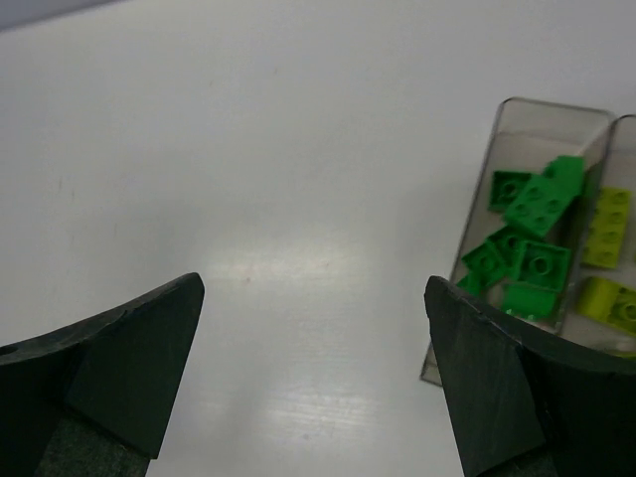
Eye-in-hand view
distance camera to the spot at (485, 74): 367 mm
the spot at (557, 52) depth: 352 mm
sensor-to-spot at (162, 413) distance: 117 mm
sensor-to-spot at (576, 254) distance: 270 mm
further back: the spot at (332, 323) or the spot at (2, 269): the spot at (2, 269)
